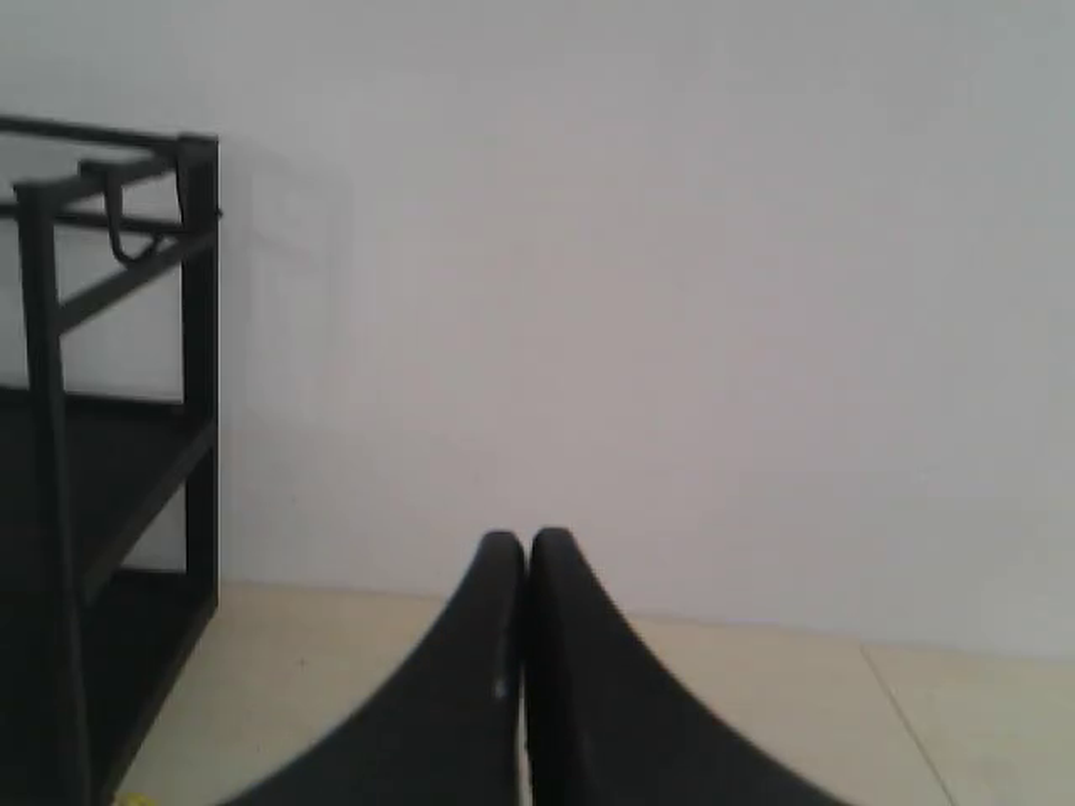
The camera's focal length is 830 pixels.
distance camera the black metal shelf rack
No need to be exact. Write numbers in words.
Twenty-four inches
